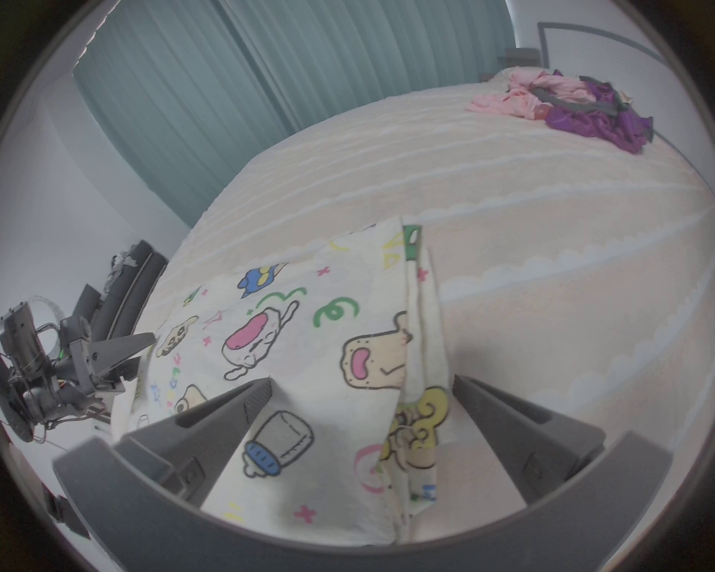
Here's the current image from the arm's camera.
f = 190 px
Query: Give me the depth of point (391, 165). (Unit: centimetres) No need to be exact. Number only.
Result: 23
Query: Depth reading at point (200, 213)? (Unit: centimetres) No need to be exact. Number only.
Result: 161
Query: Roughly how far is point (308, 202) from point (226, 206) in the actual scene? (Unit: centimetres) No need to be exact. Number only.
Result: 40
